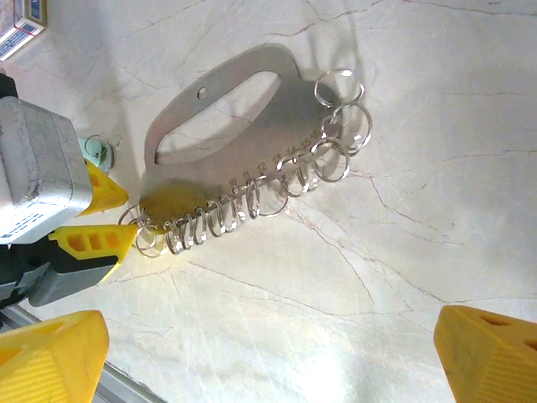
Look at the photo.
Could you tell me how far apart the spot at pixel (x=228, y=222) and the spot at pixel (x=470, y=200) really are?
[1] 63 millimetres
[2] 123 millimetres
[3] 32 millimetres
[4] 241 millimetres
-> [2] 123 millimetres
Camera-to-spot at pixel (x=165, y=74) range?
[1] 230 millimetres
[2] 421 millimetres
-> [1] 230 millimetres
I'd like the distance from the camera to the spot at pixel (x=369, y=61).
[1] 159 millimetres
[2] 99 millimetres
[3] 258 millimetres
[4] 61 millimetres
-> [1] 159 millimetres
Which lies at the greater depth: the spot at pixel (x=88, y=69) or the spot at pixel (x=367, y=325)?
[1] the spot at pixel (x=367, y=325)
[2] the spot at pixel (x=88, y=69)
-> [2] the spot at pixel (x=88, y=69)
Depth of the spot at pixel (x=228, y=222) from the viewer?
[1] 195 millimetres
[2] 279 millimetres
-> [1] 195 millimetres
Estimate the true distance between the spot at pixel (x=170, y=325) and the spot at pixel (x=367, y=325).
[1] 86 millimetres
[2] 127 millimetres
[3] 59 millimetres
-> [2] 127 millimetres
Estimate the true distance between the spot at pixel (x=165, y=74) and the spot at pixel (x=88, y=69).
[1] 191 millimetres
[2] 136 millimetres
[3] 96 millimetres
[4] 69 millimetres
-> [3] 96 millimetres
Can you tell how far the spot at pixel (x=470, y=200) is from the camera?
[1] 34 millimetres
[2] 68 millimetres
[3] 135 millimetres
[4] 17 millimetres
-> [3] 135 millimetres
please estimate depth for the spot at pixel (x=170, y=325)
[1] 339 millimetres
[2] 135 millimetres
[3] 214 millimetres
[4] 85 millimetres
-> [3] 214 millimetres
